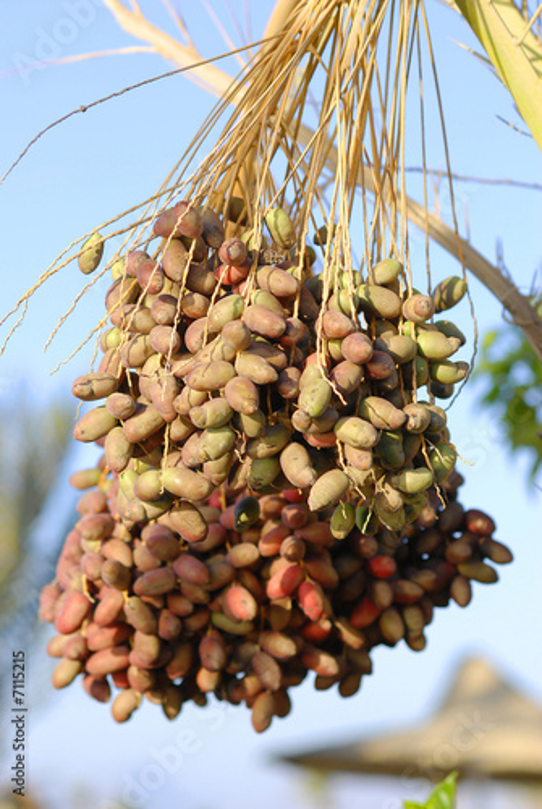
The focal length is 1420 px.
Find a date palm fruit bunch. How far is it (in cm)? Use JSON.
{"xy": [259, 474], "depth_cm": 104.6}
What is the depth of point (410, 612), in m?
1.377
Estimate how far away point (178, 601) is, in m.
1.329
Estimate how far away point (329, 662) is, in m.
1.337
